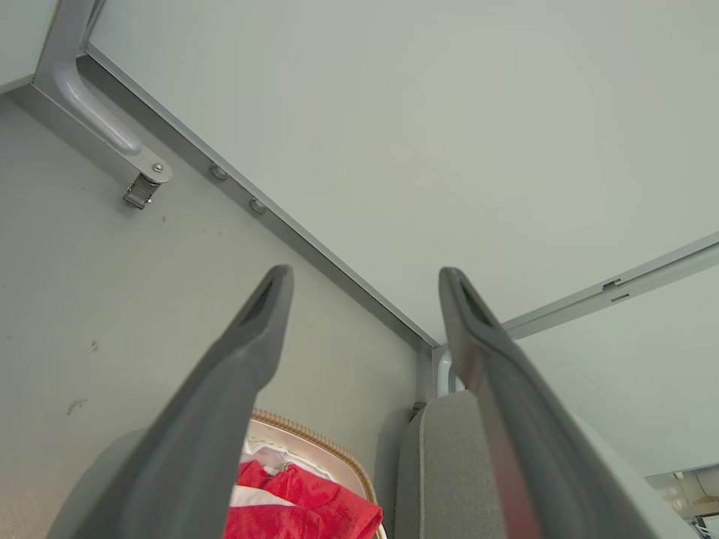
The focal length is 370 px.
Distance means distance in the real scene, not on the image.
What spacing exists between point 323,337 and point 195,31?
564 mm

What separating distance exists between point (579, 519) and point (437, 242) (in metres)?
0.678

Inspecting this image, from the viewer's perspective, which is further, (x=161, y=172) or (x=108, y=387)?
(x=161, y=172)

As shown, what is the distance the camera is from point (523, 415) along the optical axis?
0.066 metres

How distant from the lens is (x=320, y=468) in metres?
0.474

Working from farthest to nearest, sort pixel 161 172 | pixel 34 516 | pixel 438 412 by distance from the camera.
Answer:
pixel 438 412, pixel 161 172, pixel 34 516

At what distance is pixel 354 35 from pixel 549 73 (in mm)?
271

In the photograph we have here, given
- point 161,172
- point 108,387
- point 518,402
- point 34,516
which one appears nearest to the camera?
point 518,402

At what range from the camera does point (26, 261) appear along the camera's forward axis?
429mm

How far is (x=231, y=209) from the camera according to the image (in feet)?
2.354

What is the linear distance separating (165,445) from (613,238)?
30.67 inches

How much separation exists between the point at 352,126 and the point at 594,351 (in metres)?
0.770

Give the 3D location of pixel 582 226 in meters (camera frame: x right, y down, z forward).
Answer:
(0.397, -0.077, 0.648)

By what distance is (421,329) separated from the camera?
0.892 metres

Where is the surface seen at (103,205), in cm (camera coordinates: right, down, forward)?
(-37.9, -9.6, 53.0)

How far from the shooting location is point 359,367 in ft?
2.582

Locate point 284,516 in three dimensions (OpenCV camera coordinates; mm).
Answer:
(-76, 252, 375)

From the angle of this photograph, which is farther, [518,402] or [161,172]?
[161,172]

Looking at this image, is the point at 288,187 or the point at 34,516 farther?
the point at 288,187

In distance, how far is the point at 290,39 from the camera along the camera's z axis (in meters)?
0.501

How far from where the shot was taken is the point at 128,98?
2.119 ft

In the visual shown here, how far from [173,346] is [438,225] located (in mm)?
485

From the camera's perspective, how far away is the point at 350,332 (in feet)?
2.679
